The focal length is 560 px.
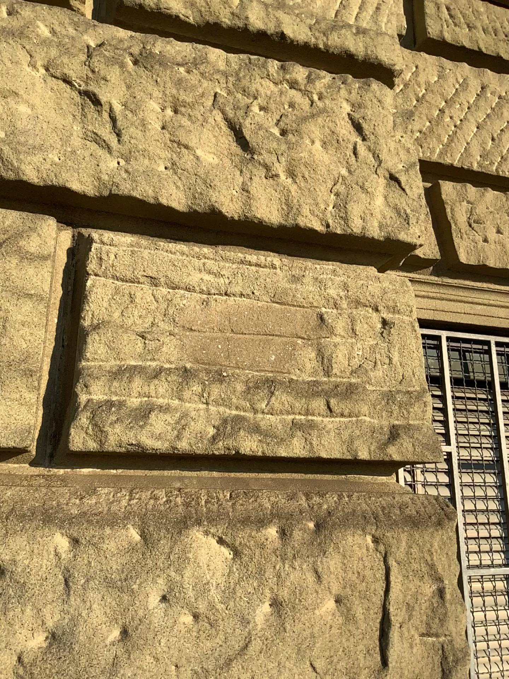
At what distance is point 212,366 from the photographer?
112cm

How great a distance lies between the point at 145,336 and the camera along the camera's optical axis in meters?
1.10

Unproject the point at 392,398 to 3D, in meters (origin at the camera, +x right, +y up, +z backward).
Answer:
(0.30, -0.14, -1.23)

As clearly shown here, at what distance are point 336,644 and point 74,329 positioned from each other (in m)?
0.77

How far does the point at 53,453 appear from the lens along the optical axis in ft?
3.45

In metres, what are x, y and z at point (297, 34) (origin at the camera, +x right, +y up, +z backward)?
(0.11, 0.75, -1.43)

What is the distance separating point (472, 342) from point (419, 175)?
0.65 metres

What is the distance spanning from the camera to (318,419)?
3.74ft

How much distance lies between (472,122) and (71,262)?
156 centimetres

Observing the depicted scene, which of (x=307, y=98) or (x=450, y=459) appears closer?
(x=307, y=98)

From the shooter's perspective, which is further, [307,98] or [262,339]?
[307,98]

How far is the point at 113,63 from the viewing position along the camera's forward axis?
1.23 metres

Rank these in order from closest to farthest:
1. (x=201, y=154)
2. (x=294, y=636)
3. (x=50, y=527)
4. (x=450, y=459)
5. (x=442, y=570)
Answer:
(x=50, y=527) < (x=294, y=636) < (x=442, y=570) < (x=201, y=154) < (x=450, y=459)

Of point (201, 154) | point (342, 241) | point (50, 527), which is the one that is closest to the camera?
point (50, 527)

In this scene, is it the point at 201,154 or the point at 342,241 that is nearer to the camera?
the point at 201,154

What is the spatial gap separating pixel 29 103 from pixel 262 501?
36.2 inches

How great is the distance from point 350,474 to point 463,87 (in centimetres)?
155

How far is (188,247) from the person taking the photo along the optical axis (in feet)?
3.98

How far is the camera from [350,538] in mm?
1073

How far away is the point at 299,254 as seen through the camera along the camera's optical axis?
134cm

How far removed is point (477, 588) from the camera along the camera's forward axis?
175 cm

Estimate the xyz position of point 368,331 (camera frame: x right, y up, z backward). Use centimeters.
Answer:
(26, 0, -127)

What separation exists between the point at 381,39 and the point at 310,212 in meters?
0.62
